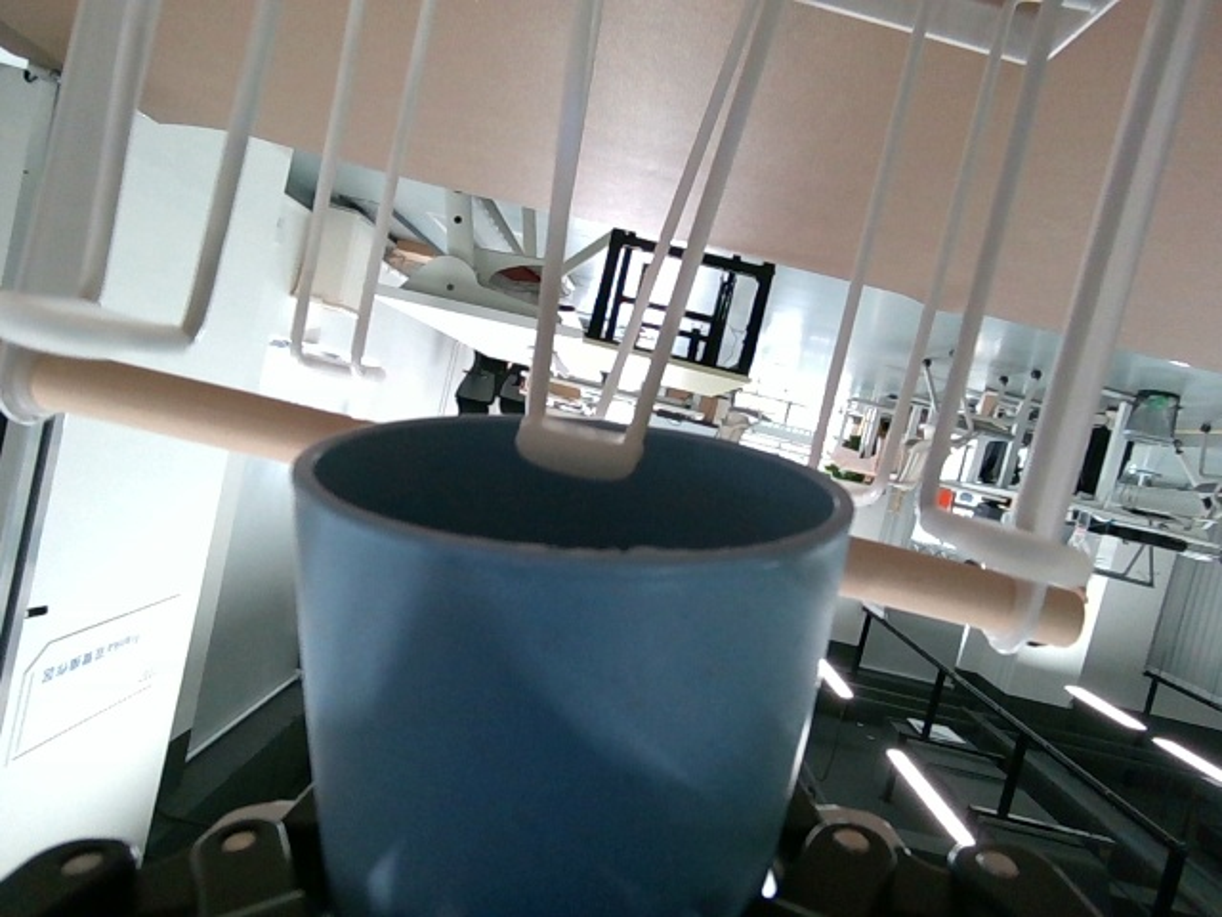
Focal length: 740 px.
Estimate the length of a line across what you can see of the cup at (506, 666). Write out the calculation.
Actual size ≈ 6.1 cm
Opposite edges: (302, 666), (816, 666)
Size in the image = 816 − 302 = 514 px
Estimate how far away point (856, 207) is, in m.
0.40
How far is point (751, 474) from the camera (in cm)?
11.9
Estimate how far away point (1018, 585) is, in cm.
15.9
